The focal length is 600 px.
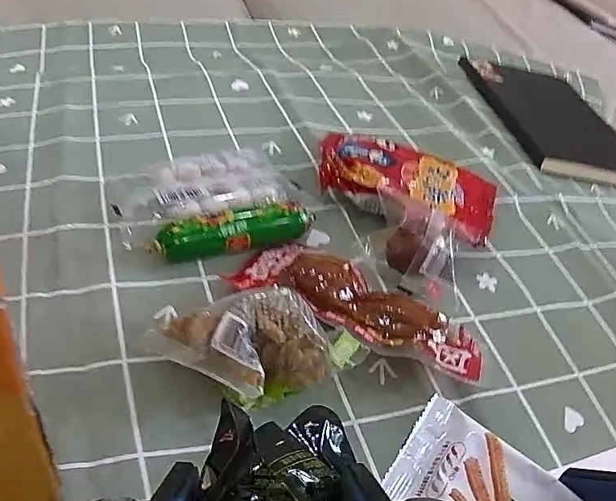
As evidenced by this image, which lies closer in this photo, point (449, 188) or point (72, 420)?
point (72, 420)

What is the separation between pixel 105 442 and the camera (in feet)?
0.745

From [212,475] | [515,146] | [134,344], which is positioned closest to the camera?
[212,475]

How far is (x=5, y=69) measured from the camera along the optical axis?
46.5 cm

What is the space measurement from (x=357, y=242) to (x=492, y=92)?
0.297 metres

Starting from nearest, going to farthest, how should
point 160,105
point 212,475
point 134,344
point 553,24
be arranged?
point 212,475
point 134,344
point 160,105
point 553,24

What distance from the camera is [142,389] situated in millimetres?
251

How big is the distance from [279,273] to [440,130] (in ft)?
0.844

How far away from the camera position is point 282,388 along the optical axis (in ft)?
0.801

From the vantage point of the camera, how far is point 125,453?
0.226 metres

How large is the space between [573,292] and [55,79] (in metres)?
0.428

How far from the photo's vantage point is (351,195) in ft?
1.177

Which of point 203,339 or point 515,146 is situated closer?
point 203,339

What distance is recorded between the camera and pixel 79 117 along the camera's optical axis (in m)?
0.415

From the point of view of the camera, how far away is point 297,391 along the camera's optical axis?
9.69 inches

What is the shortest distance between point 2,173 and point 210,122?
0.507ft

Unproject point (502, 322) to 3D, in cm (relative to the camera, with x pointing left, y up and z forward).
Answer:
(-11.0, -3.8, 32.7)

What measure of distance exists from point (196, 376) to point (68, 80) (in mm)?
317

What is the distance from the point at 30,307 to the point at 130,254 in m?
0.062

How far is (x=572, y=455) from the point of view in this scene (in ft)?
0.870

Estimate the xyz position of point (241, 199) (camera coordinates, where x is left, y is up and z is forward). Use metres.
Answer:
(0.037, 0.029, 0.338)

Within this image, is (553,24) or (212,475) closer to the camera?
(212,475)

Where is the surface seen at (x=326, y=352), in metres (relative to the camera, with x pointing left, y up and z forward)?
(-0.008, -0.043, 0.250)
